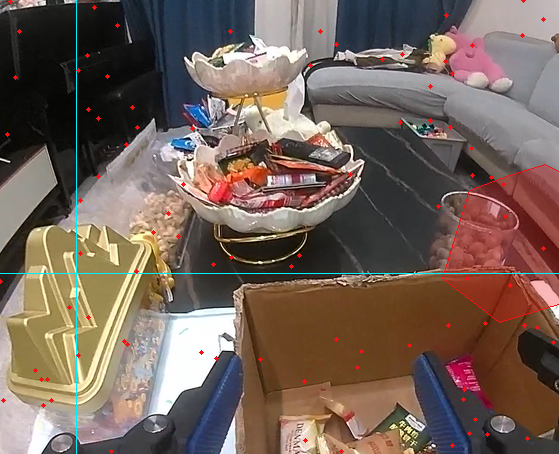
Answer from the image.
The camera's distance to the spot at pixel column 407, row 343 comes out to 0.284m.
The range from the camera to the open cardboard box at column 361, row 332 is 0.271m.
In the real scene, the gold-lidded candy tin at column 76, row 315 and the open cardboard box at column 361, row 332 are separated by 0.249m, point to point.
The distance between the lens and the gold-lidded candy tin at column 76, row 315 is 0.256m.
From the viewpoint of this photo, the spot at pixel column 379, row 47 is 2.307m away.
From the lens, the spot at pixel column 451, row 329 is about 0.278m away.
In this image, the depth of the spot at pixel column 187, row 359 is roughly 0.362m.
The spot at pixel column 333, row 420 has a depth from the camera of 0.274m.
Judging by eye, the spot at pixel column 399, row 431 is 0.244m from the camera.
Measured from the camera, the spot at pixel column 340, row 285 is 0.242m away.
